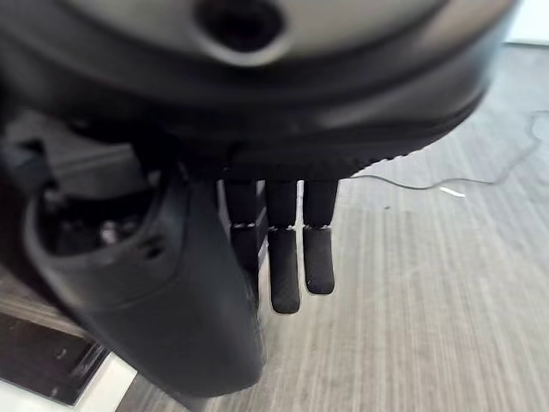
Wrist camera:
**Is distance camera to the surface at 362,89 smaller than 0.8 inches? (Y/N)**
N

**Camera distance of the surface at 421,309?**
50.3 centimeters

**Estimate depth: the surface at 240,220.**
13.3 centimeters

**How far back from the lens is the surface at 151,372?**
6.9 centimeters

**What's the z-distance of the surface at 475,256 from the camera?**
57.5 centimeters

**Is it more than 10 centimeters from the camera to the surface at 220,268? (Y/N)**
N

